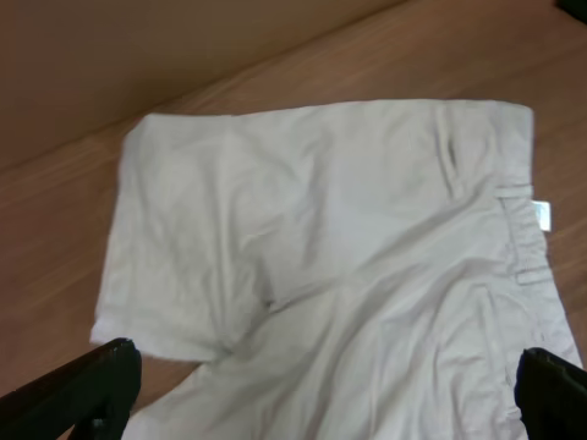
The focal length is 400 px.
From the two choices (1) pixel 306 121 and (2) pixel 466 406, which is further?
(1) pixel 306 121

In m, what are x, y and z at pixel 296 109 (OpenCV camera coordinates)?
(0.005, -0.145, 0.521)

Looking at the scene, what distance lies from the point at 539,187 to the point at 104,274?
54.1 centimetres

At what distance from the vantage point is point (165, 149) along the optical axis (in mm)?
518

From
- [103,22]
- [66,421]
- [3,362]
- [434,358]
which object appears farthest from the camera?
[3,362]

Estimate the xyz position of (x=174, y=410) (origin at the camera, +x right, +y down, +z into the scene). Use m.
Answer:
(-0.128, 0.207, 0.443)

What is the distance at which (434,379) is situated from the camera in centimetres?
41.7

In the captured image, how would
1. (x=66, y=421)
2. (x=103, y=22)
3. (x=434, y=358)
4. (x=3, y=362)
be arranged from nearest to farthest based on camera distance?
(x=66, y=421)
(x=103, y=22)
(x=434, y=358)
(x=3, y=362)

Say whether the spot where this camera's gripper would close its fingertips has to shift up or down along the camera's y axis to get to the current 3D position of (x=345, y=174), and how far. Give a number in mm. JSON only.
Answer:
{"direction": "up", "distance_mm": 91}

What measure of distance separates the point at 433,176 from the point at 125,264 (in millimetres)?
388

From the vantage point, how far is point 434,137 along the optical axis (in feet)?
1.638

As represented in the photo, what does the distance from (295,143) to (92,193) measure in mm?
258

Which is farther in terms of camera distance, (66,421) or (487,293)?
(487,293)

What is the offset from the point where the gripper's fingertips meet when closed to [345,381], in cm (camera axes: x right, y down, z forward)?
(5.0, 14.5, 33.8)

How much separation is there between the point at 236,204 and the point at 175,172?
0.088m

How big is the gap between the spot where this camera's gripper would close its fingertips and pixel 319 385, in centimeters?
37.3

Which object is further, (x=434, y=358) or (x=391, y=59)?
(x=391, y=59)

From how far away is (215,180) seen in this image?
504 mm

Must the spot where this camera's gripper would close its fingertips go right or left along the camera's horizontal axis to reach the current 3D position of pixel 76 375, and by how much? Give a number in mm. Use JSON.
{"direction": "left", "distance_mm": 48}

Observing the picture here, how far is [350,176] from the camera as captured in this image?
49.4 centimetres

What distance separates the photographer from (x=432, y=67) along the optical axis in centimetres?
52.3

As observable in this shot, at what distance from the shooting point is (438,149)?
49.5 cm

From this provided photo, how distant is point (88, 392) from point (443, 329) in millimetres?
427

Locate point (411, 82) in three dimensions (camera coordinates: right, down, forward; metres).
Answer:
(0.159, -0.185, 0.520)

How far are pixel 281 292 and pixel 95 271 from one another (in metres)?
0.220

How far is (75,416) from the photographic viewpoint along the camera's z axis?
77 mm

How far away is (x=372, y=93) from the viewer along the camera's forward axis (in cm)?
52.0
